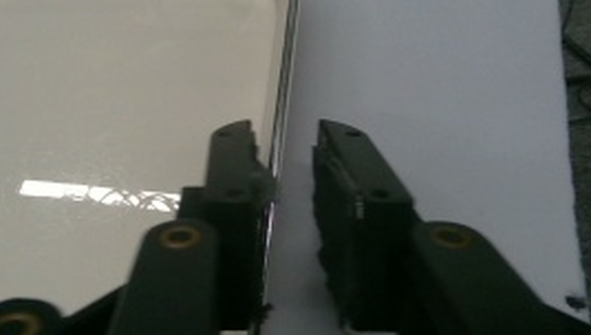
The estimated distance from the surface at [226, 3] to the surface at [585, 148] is 858mm.
The estimated distance from the surface at [126, 157] to the surface at [38, 93] is 41mm.
The estimated distance from the surface at [578, 298] to the surface at [545, 263] is 9mm.
Depth-wise, of the surface at [38, 93] and the surface at [578, 298], the nearer is the surface at [578, 298].
